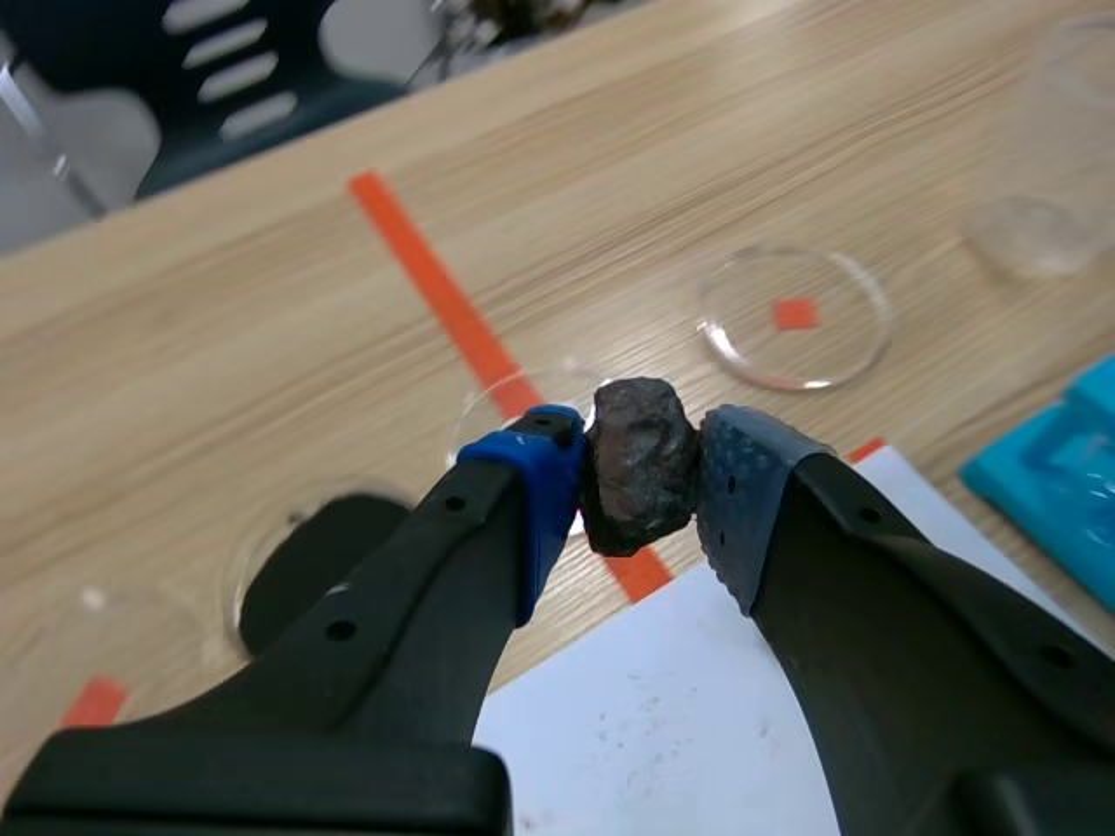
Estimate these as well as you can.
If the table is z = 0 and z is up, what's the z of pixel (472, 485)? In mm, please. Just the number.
167
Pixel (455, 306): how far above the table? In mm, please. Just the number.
0
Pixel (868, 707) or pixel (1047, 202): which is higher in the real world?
pixel (868, 707)
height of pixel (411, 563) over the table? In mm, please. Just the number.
180
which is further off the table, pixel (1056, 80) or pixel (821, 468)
pixel (821, 468)
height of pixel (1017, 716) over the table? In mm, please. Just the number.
187
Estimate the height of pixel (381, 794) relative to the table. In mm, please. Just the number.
205
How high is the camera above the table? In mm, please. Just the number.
262
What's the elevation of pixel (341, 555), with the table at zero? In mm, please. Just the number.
0
